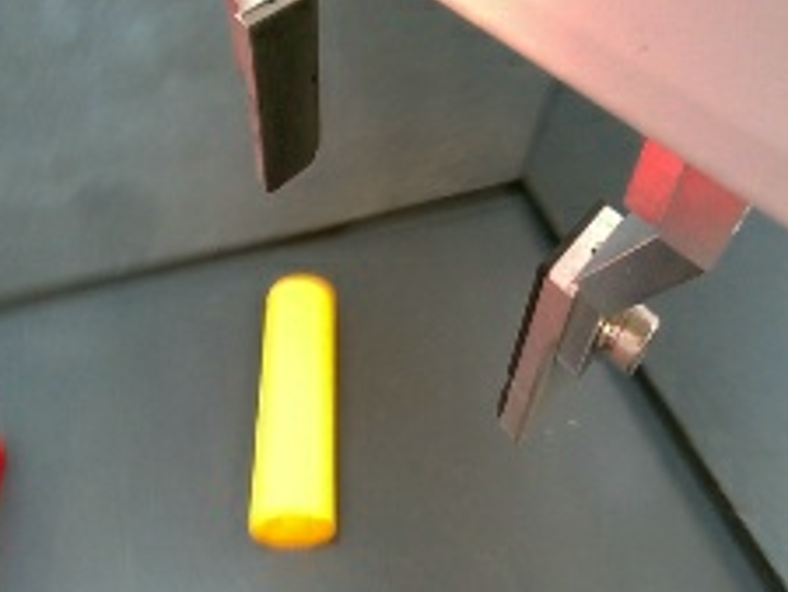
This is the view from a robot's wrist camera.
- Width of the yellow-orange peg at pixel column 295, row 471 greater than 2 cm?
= yes
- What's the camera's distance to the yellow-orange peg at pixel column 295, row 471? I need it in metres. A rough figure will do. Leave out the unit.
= 0.22
